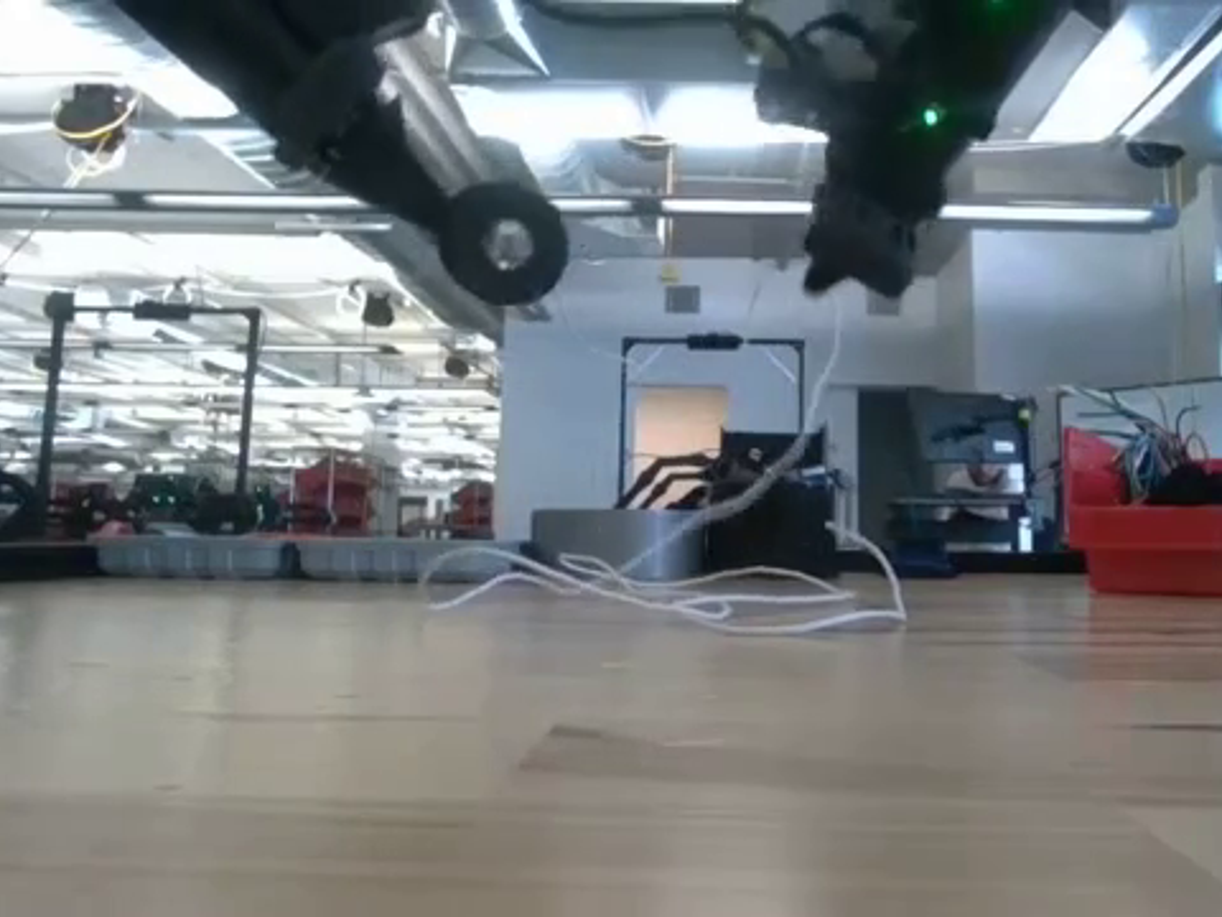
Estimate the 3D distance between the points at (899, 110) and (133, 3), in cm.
36.0
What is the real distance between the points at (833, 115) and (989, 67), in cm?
7.3
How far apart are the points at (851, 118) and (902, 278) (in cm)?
8.9
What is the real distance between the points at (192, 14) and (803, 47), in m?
0.289
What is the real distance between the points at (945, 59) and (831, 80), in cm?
5.4
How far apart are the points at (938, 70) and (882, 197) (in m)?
0.061
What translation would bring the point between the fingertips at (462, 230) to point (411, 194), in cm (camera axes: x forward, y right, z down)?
-2.7, -1.9, -1.2
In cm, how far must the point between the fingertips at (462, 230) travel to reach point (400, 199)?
3.9
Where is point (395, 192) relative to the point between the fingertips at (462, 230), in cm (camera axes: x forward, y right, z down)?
-3.1, -2.6, -1.2
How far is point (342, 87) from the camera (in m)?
0.358
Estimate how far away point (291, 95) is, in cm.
35.2
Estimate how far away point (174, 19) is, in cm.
38.7
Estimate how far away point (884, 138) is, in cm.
41.3
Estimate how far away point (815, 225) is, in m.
0.380
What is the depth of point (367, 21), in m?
0.414
